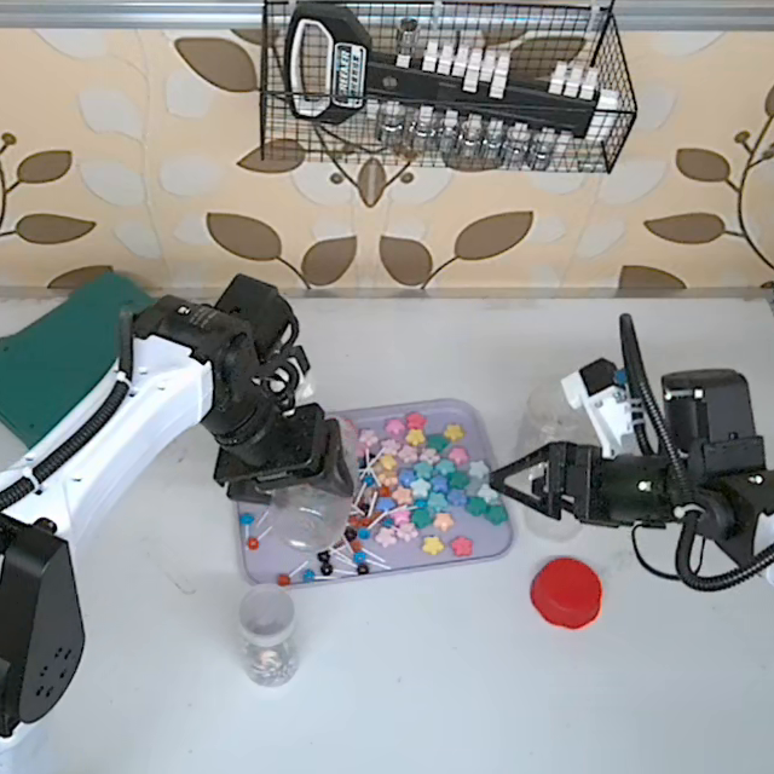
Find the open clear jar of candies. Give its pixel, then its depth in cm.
(267, 617), 84.6 cm
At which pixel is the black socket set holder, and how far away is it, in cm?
(463, 99), 84.6 cm
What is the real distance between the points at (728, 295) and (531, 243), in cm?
30.6
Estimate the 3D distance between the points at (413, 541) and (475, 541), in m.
0.069
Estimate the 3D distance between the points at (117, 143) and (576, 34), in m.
0.539
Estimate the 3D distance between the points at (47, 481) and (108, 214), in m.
0.706
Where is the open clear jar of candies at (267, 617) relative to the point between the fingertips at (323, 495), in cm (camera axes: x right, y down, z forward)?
-5.3, 11.5, -0.6
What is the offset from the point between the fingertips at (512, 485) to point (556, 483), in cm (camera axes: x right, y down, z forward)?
1.7, -1.3, -9.4
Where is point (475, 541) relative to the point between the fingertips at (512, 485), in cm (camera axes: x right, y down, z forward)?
-1.2, 7.6, 12.7
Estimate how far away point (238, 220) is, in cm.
117.8
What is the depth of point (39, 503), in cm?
51.1
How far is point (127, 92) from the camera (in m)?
1.030
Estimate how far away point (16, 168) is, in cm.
111.4
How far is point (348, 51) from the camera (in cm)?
85.3
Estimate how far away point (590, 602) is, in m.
0.919
